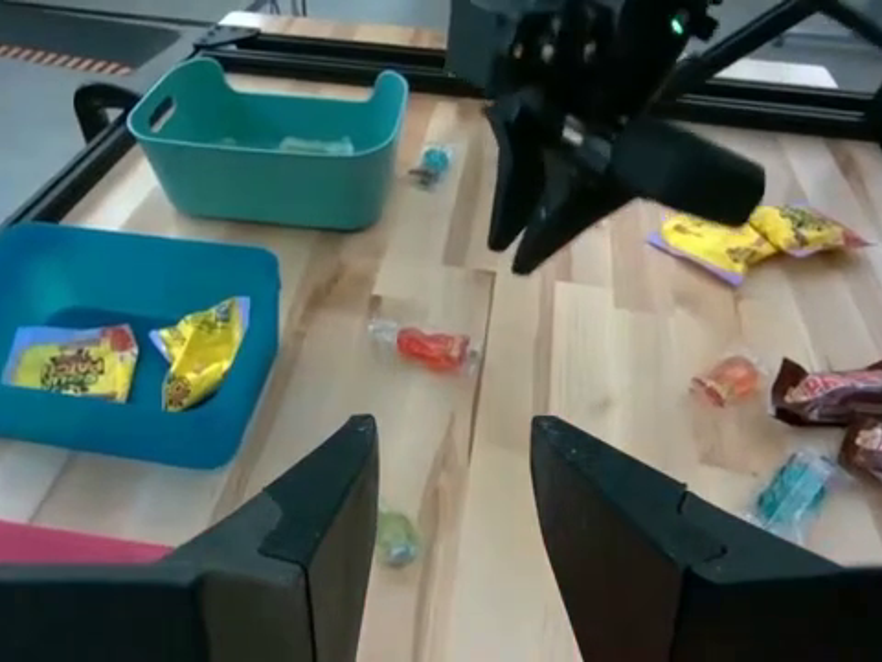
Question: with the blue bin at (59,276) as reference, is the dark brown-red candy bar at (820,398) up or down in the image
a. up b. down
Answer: b.

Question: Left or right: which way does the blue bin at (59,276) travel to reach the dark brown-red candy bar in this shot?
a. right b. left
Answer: a.

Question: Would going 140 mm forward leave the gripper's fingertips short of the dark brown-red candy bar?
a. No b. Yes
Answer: b.

